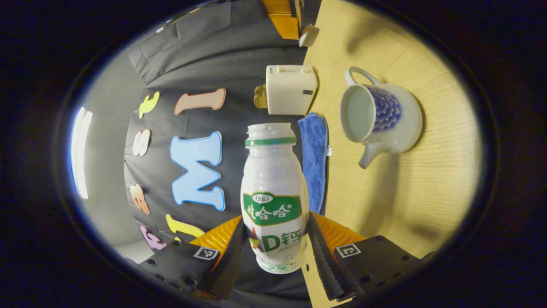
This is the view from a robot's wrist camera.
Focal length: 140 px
Operator: what is distance between the surface at <187, 180> and the surface at <261, 98>
Tell me briefly.
Robot: Between the surface at <187, 180> and the surface at <261, 98>, the distance is 508 mm.
Operator: Is the surface at <233, 178> in front of the surface at <319, 221>, as seen from the camera? Reply YES or NO.
Robot: NO
Operator: Tell me by how much the surface at <261, 98> is farther from the camera than the surface at <273, 226>. Tell me briefly.
Robot: In this image, the surface at <261, 98> is behind the surface at <273, 226> by roughly 369 mm.
